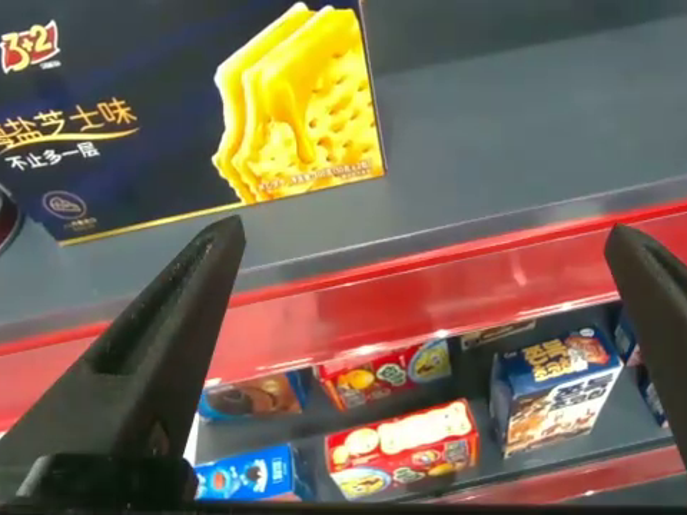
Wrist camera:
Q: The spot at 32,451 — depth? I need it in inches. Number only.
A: 2.7
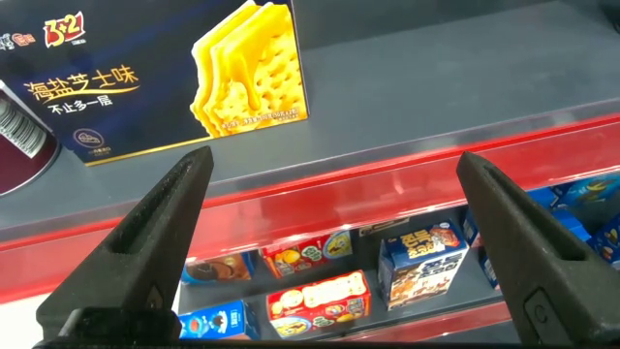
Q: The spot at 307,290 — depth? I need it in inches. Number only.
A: 17.9
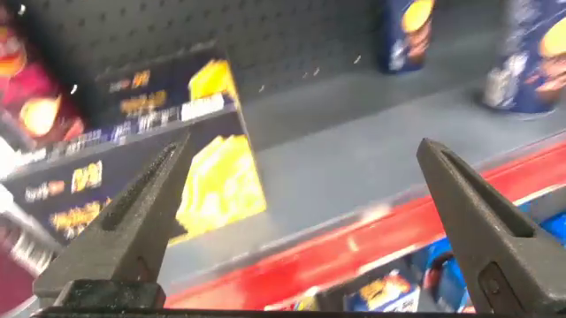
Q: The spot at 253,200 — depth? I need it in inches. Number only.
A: 9.8
